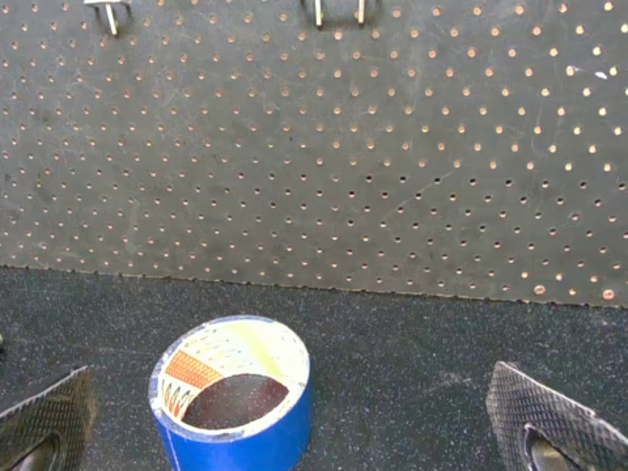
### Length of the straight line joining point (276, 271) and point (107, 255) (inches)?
The distance separating point (276, 271) and point (107, 255) is roughly 6.6 inches.

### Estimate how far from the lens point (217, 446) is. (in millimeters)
Relative to the camera, point (217, 446) sits at a depth of 195 millimeters.

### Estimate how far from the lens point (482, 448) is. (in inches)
The camera sees point (482, 448) at a depth of 9.9 inches.

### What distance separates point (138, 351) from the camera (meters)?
The z-distance from the camera to point (138, 351) is 0.321 meters.

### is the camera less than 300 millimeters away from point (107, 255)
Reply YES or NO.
NO

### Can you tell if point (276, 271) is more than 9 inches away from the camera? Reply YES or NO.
YES

